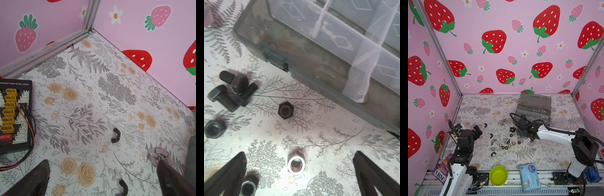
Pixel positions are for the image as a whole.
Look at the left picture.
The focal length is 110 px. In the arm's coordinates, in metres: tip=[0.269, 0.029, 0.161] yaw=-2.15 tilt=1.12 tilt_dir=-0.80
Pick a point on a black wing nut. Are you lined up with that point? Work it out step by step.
Black wing nut: pixel (115, 140)
Going straight down, the gripper lands at: (69, 176)
Gap right in the picture ~ 0.103 m
Gap up in the picture ~ 0.075 m
Picture right, in the arm's axes = (cos(yaw), sin(yaw)) = (cos(-2.15), sin(-2.15)) = (-0.547, -0.837)
Picture up, in the arm's axes = (-sin(yaw), cos(yaw)) = (0.837, -0.547)
Move = gap right * picture right + gap up * picture up = 0.103 * (-0.547, -0.837) + 0.075 * (0.837, -0.547) = (0.006, -0.127) m
Goal = tip + move = (0.269, 0.029) + (0.006, -0.127) = (0.275, -0.098) m
Length of the move = sqrt(0.006**2 + (-0.127)**2) = 0.127 m
Lined up (within 0.02 m)? 0.127 >= 0.02, so no
